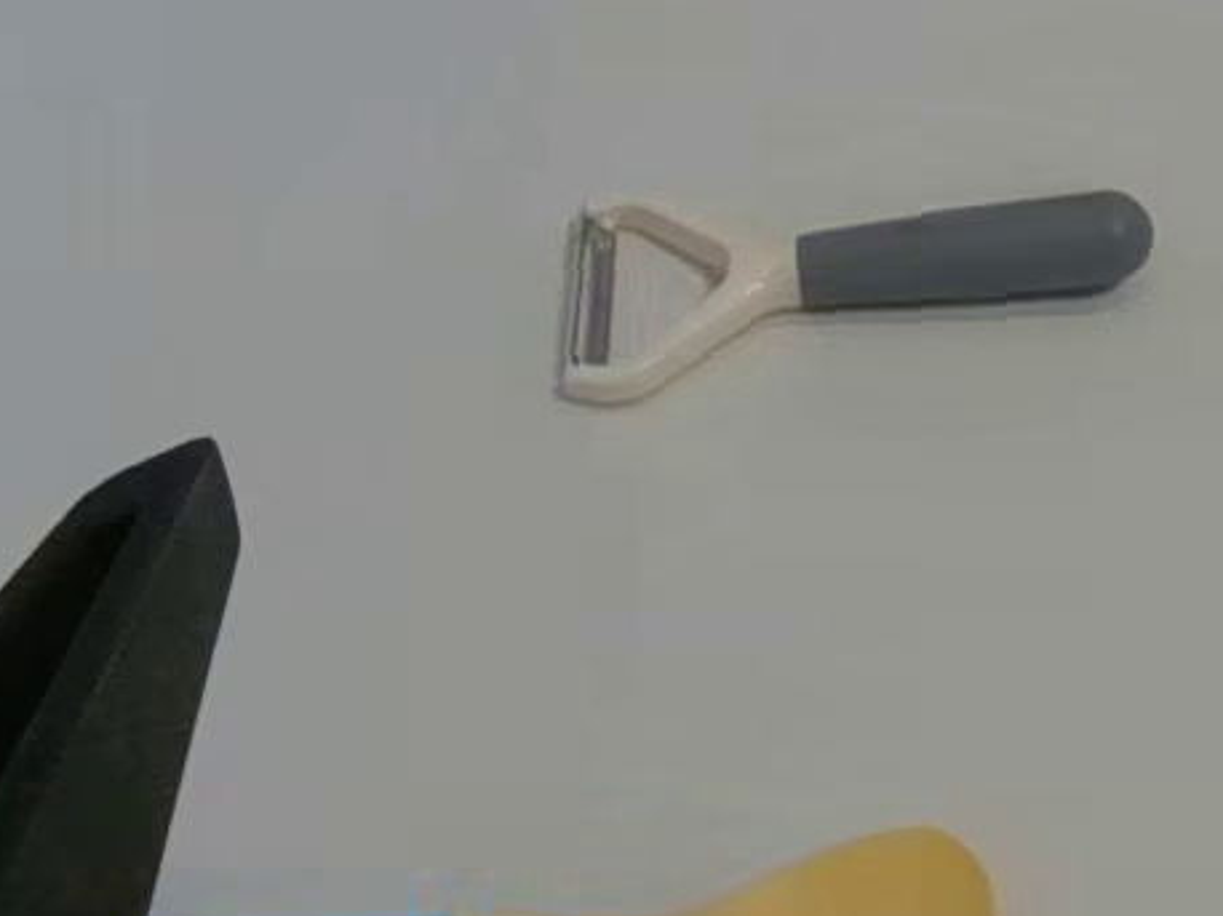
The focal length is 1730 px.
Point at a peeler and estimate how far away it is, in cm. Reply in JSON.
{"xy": [1018, 249], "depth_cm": 40.6}
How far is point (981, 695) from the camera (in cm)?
36.1
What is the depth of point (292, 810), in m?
0.360
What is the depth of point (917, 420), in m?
0.404
